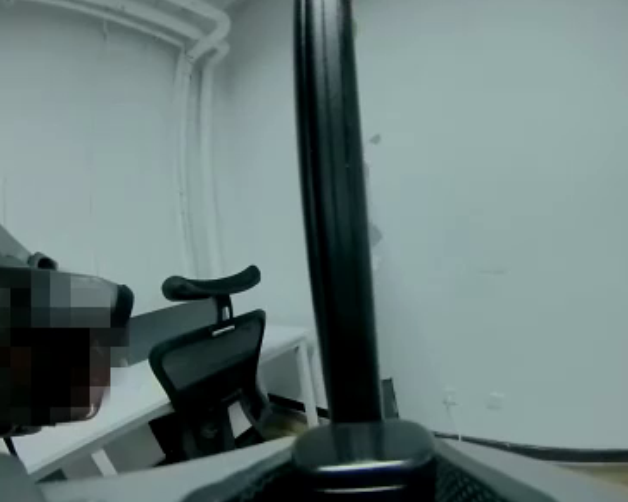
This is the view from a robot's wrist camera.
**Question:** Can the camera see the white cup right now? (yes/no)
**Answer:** No

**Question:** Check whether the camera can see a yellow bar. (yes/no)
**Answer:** No

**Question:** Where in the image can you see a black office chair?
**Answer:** (x=211, y=356)

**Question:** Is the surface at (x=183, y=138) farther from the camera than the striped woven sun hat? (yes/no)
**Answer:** Not in view

